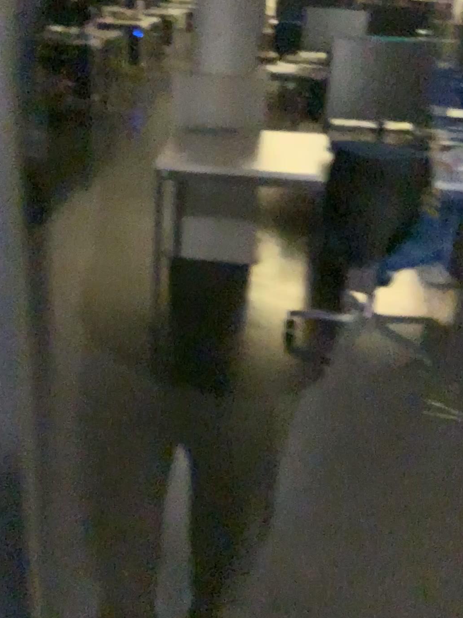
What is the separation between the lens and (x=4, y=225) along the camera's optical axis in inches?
15.8

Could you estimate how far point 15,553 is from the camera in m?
0.46

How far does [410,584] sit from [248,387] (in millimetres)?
1186

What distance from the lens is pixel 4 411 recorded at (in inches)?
16.5

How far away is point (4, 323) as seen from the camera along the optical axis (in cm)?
41

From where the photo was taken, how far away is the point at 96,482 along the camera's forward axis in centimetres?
217

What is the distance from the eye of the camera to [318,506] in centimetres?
219

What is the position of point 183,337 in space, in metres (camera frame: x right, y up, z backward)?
(-0.07, -0.04, -1.02)

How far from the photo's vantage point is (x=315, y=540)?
2059 millimetres

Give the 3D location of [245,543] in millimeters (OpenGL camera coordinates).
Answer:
(20, -367, -1146)

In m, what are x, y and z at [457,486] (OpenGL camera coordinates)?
(0.71, -0.56, -2.33)

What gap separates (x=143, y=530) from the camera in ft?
5.75

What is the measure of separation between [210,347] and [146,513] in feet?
1.79

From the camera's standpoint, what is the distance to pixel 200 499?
1.91m
